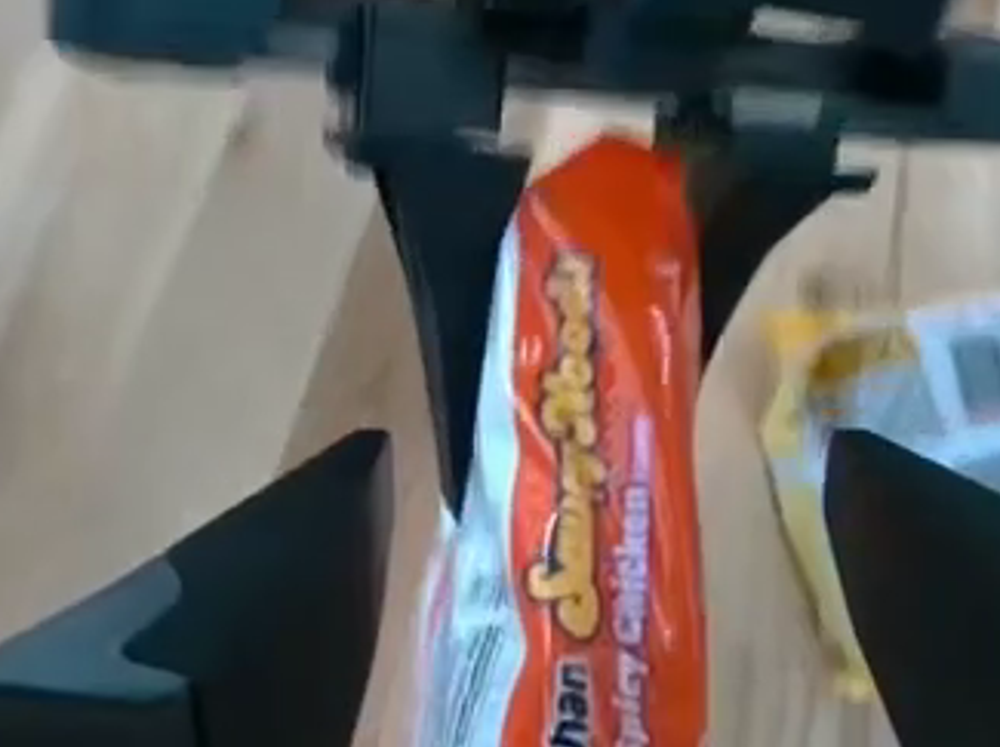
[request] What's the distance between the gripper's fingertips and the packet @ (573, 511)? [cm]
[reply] It measures 3.1 cm.
